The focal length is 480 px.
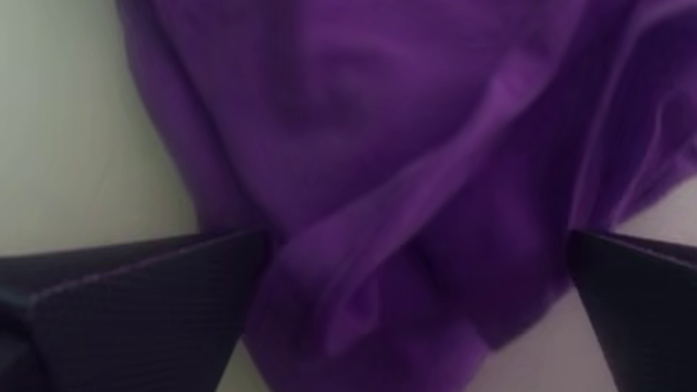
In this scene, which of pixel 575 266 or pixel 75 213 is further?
pixel 75 213

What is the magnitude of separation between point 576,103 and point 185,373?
10.7 cm

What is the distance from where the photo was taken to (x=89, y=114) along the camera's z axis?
182 millimetres

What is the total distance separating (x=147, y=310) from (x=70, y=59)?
6.79 inches

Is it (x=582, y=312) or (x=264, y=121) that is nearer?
(x=264, y=121)

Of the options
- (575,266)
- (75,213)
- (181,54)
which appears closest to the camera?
(575,266)

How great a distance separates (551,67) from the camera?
10.7 centimetres

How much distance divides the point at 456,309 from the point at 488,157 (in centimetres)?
4.0

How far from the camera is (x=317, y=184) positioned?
0.114 meters

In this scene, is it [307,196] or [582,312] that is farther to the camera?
[582,312]

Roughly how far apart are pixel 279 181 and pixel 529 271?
65 millimetres

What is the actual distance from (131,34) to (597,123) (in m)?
0.151

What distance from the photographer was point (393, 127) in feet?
0.361

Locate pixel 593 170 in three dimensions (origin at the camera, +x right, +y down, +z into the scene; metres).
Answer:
(0.063, -0.005, 0.113)

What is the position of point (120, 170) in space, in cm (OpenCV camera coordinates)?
(-9.3, -0.7, 17.8)

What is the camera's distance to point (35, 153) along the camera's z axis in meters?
0.182

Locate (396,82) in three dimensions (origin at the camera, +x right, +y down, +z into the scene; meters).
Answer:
(0.011, -0.027, 0.110)

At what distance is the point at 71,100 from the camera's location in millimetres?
183

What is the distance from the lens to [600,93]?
10.8 centimetres

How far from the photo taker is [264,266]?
110 millimetres

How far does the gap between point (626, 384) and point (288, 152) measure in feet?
0.305

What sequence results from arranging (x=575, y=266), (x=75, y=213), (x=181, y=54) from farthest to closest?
(x=75, y=213) → (x=181, y=54) → (x=575, y=266)

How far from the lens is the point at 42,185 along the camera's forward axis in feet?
0.590
